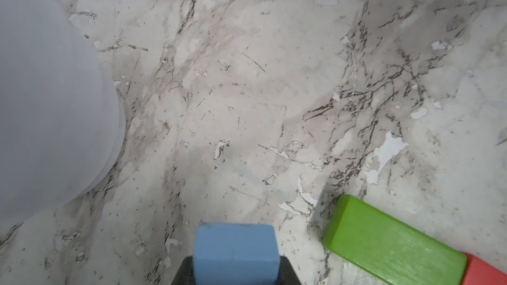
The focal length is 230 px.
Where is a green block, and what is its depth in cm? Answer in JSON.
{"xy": [420, 266], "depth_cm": 11.6}
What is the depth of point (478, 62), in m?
0.150
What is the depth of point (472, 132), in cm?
14.2
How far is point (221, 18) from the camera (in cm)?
17.3
